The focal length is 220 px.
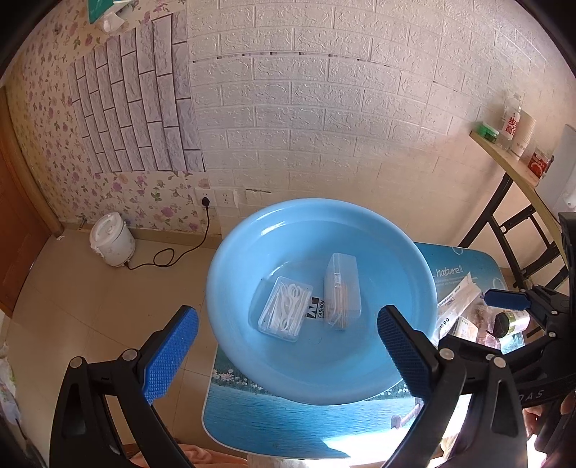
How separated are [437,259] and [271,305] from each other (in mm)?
329

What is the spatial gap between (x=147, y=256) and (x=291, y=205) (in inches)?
40.90

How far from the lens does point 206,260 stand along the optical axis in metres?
1.014

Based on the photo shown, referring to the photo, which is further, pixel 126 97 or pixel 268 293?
pixel 126 97

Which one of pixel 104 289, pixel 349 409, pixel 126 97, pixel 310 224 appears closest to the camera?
pixel 349 409

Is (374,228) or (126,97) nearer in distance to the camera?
(374,228)

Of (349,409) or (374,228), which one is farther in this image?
(374,228)

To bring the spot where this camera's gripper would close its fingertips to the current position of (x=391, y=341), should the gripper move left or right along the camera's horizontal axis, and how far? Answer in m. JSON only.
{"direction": "right", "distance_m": 0.048}

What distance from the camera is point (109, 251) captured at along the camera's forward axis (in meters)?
0.831

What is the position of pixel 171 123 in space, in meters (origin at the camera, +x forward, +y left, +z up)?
(0.580, 0.386, 0.399)

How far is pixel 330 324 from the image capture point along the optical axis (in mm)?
253

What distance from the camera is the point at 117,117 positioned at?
0.537 metres

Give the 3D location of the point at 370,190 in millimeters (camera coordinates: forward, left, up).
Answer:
(712, -284, 184)

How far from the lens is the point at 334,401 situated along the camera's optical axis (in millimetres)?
141

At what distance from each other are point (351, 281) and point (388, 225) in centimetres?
9.4

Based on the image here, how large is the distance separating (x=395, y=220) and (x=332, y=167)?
13.33 inches

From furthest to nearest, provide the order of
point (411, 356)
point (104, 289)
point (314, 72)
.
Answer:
point (104, 289) → point (314, 72) → point (411, 356)

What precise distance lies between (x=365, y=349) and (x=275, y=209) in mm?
218

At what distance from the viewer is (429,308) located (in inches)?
7.68

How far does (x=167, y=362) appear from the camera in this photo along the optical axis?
0.235 feet

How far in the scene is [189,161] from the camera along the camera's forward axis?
69.8 centimetres

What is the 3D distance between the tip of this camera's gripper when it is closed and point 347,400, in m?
0.103

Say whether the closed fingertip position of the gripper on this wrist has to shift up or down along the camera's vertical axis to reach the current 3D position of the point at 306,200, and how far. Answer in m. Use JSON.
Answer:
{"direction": "up", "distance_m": 0.095}

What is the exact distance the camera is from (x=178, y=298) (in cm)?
88.4

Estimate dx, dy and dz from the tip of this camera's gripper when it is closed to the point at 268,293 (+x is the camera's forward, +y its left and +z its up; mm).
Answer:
(164, 26, -32)

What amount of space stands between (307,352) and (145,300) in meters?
0.932

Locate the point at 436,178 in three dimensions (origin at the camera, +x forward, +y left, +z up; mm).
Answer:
(620, -515, 229)
